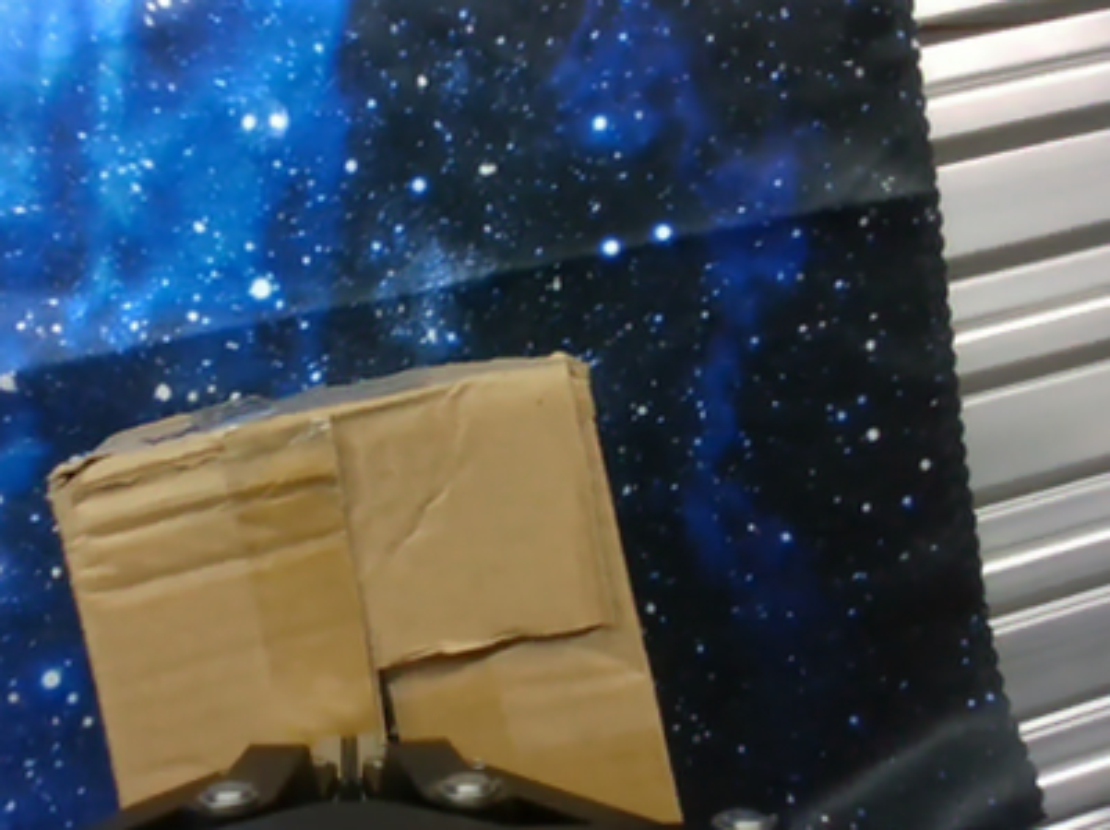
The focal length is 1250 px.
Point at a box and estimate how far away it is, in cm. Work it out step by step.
Location: (347, 565)
Endpoints: (99, 683), (625, 578)
Span in pixels = sqrt((625 - 99)^2 + (683 - 578)^2) = 536 px
True span: about 10.7 cm
Distance from the camera = focal length * true span / span in pixels = 1250 * 10.7 / 536 = 25.0 cm
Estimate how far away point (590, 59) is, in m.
0.397
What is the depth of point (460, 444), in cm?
24.8
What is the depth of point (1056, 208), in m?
0.431
